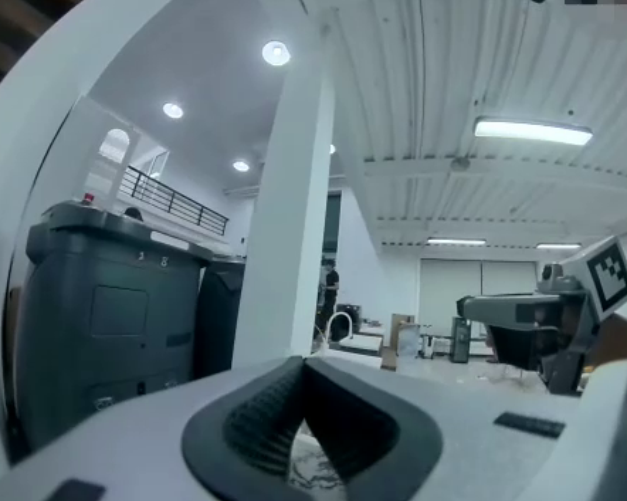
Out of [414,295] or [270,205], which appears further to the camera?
[414,295]

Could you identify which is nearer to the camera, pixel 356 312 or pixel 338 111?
pixel 338 111

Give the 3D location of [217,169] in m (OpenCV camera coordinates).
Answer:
(-3.263, -2.806, 6.697)

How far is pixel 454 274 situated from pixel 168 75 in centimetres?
840.1

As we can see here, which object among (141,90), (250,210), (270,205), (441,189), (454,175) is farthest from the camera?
(250,210)

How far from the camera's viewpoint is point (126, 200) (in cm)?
413.1

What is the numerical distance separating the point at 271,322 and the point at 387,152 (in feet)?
7.92

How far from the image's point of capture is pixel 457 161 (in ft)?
5.83

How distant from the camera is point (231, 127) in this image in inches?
189.12

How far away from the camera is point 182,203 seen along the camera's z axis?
586.9 cm

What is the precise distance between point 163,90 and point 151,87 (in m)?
0.30

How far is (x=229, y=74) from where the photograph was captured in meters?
3.35

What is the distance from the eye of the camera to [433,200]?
130.04 inches

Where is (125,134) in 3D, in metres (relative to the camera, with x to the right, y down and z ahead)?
(-1.336, -0.852, 1.110)

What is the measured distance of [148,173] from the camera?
494.5 cm

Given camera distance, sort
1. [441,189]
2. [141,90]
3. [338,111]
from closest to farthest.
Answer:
[338,111] < [441,189] < [141,90]

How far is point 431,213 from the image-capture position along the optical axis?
148.81 inches

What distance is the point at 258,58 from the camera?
3071 mm

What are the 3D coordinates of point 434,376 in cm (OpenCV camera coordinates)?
(230.3, 235.6, 337.1)

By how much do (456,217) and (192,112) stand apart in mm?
6318

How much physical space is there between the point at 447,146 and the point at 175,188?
6.71 metres

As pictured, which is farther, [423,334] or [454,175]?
[423,334]

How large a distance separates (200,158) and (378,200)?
5.67 meters
